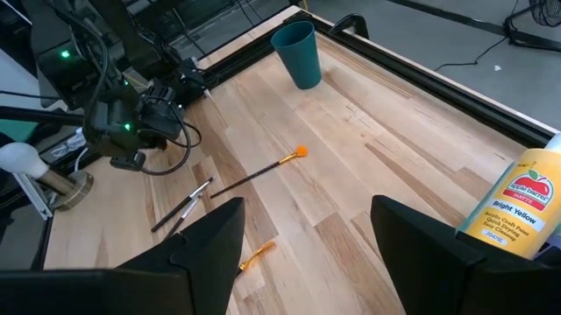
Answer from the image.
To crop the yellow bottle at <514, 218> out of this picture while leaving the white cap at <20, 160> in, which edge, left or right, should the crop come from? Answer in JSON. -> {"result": "right"}
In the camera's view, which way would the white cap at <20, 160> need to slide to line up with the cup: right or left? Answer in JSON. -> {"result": "right"}
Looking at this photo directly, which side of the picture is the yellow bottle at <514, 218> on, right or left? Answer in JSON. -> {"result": "right"}
